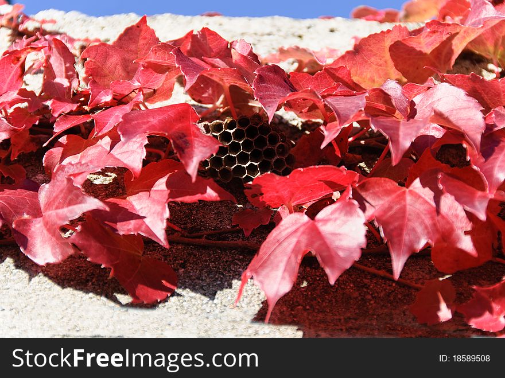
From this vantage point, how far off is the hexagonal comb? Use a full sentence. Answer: The hexagonal comb has a depth from the camera of 412 millimeters.
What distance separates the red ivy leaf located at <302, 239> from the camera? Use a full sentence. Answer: The distance from the camera to the red ivy leaf located at <302, 239> is 329 millimeters.
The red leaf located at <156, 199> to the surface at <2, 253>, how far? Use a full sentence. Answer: The red leaf located at <156, 199> and the surface at <2, 253> sit about 103 millimeters from each other.
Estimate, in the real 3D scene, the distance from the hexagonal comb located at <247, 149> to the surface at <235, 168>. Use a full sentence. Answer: distance from the hexagonal comb located at <247, 149> to the surface at <235, 168> is roughly 13 millimeters
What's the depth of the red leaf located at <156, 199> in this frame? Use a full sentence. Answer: The z-distance from the camera to the red leaf located at <156, 199> is 351 millimeters.
